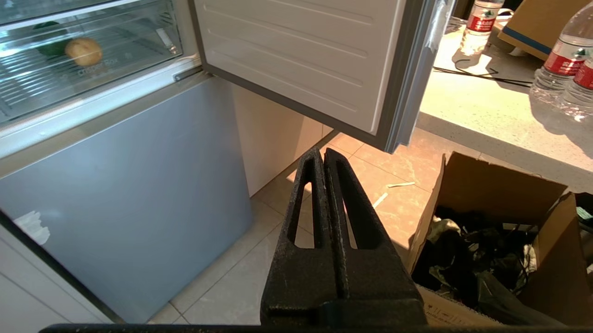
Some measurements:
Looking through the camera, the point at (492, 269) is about 43.9 in away.
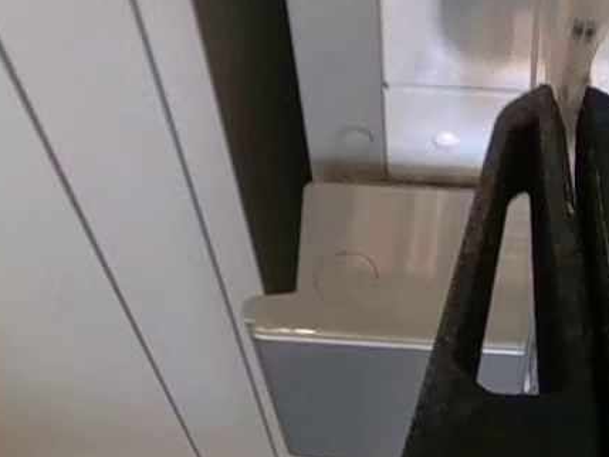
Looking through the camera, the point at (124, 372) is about 21.3 in away.
